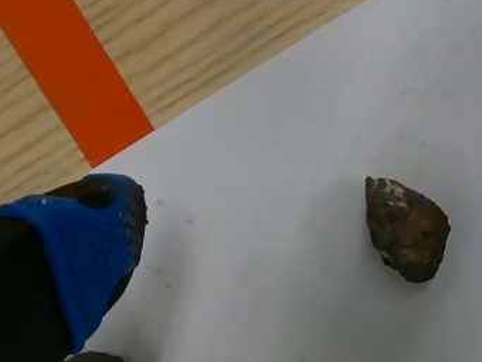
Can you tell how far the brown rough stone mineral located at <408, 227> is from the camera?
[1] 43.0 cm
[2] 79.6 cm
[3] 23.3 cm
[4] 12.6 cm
4
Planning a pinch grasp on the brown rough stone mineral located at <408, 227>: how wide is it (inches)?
0.7 in
